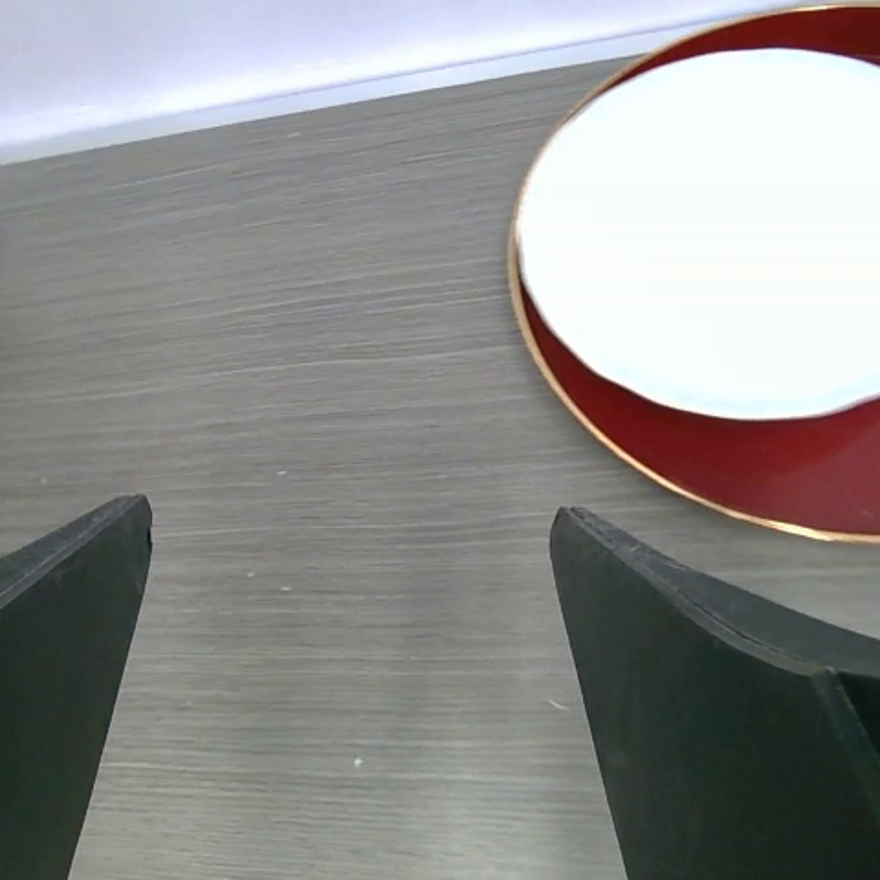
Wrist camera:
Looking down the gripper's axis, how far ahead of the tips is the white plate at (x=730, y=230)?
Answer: Estimated 9.2 in.
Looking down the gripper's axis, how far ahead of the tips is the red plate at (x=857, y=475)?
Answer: Estimated 4.2 in.
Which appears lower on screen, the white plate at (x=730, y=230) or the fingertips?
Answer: In the 2D image, the fingertips appear lower than the white plate at (x=730, y=230).
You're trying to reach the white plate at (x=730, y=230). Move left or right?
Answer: Right, as far as I can tell.
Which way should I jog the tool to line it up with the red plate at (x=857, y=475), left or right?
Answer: Right.
